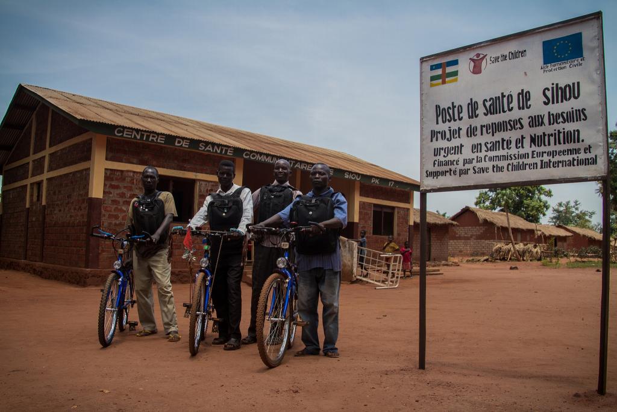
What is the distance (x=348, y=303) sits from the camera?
31.3 ft

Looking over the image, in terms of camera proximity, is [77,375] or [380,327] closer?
[77,375]

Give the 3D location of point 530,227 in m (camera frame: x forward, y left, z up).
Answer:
(37.22, -16.26, -1.54)

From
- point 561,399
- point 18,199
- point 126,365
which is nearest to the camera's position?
point 561,399

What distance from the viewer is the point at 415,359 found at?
15.4 ft

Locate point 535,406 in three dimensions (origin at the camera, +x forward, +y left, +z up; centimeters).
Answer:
(328, -146, -129)

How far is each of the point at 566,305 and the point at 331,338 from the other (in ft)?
19.4

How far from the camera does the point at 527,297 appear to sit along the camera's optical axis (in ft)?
33.3

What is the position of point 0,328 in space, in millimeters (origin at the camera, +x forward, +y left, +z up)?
(6008, 3636, -1446)

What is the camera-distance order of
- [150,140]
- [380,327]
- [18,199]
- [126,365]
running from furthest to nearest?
1. [18,199]
2. [150,140]
3. [380,327]
4. [126,365]

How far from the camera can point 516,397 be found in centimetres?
347

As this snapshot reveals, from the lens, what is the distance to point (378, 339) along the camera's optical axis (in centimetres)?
576

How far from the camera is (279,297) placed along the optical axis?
4.63m

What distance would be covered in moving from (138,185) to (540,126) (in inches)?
373

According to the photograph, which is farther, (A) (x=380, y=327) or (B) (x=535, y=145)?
(A) (x=380, y=327)

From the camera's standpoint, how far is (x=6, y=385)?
3719 mm

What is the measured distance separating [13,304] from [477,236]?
31.1 metres

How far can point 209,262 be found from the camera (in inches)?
203

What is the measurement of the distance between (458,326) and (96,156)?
8199 millimetres

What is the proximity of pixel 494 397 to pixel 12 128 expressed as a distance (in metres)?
17.2

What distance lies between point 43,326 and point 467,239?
32.0 meters

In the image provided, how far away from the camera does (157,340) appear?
543 cm

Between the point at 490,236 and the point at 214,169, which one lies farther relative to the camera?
the point at 490,236
